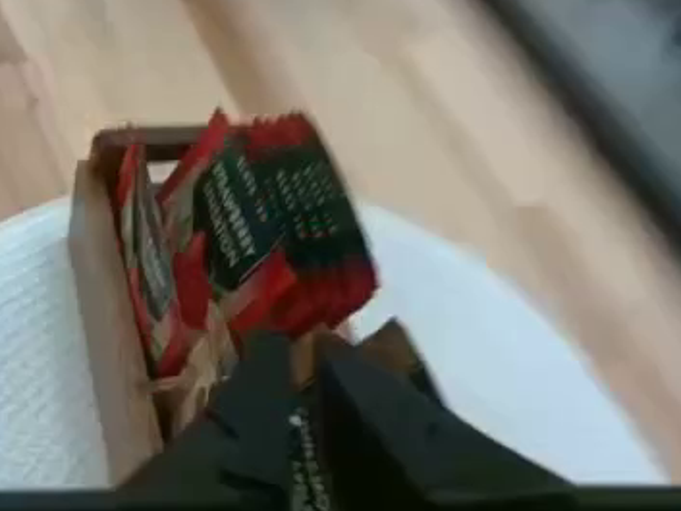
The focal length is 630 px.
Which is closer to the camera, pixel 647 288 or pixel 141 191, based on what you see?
pixel 141 191

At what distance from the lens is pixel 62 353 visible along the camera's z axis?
0.213 meters

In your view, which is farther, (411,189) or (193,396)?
(411,189)

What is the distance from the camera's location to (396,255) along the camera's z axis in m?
0.307

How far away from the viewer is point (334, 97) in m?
0.351

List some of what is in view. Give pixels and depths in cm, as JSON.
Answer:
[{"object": "red sachets", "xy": [269, 216], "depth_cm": 17.8}]

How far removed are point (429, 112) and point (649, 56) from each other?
1945mm

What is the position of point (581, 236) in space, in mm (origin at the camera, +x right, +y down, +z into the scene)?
(134, -11, 378)

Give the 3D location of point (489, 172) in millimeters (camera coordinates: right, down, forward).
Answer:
(83, -48, 375)

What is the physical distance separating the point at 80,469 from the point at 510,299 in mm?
217

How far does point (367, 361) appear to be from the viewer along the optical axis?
95 millimetres

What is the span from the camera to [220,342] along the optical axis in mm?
173

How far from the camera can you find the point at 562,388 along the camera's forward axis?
31.0 centimetres

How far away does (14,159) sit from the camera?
24.4 centimetres

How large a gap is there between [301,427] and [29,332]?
113mm

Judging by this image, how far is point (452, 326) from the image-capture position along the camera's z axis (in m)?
0.300

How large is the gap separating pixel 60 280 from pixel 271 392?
0.575 feet

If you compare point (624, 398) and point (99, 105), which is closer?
point (99, 105)
